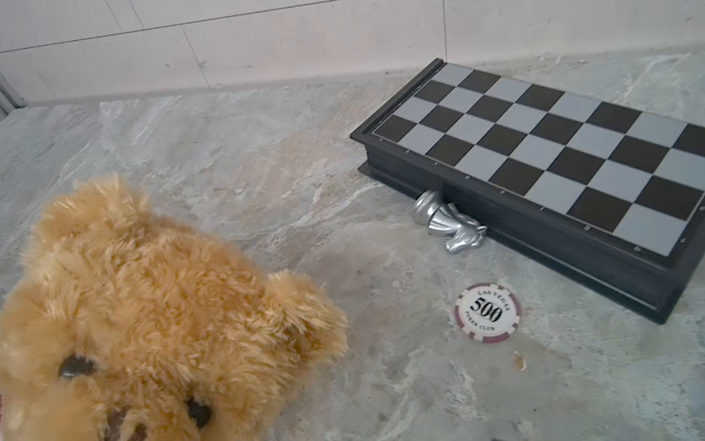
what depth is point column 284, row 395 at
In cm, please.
16.7 centimetres
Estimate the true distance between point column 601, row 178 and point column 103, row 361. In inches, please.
11.7 inches
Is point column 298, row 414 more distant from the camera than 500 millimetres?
no
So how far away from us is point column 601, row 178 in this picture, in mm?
289 millimetres
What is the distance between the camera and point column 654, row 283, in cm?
24.7 centimetres
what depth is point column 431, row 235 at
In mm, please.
337 millimetres
